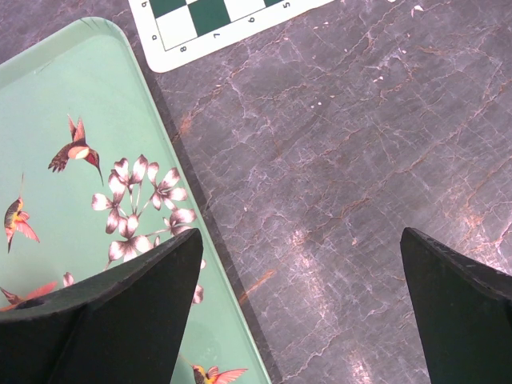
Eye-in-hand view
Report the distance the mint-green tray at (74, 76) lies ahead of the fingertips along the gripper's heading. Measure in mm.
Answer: 243 mm in the pointing direction.
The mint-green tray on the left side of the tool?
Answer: yes
